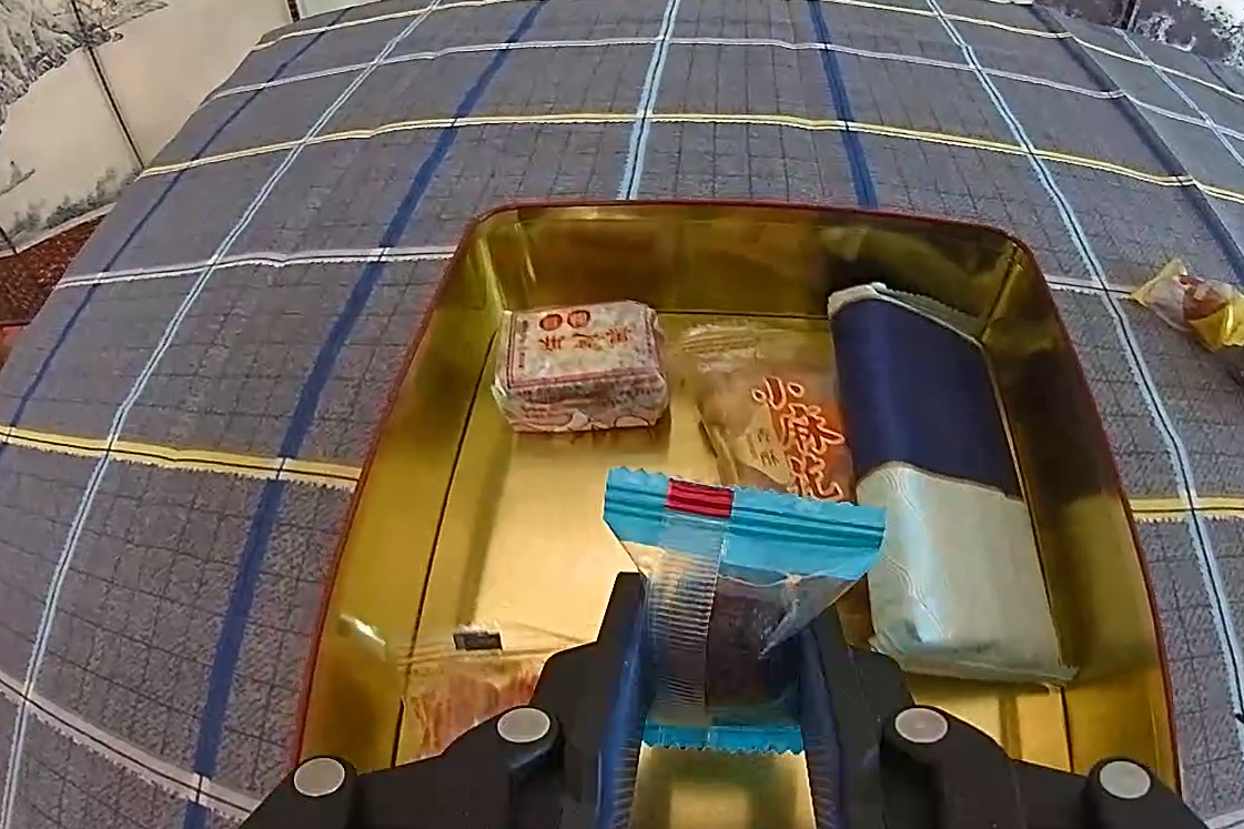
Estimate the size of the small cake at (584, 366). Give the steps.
Real size ≈ 4.8 cm
Edge pixels: (496, 372), (660, 362)
Size in the image = √((660 − 496)² + (372 − 362)²) = 164 px
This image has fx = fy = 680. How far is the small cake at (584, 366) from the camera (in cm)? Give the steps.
Depth = focal length × real size / size in the image = 680 × 4.8 / 164 = 19.9 cm
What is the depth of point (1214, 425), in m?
0.22
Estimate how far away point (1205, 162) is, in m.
0.35
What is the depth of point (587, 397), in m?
0.20
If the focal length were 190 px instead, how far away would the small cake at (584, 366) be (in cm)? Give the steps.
Depth = focal length × real size / size in the image = 190 × 4.8 / 164 = 5.6 cm
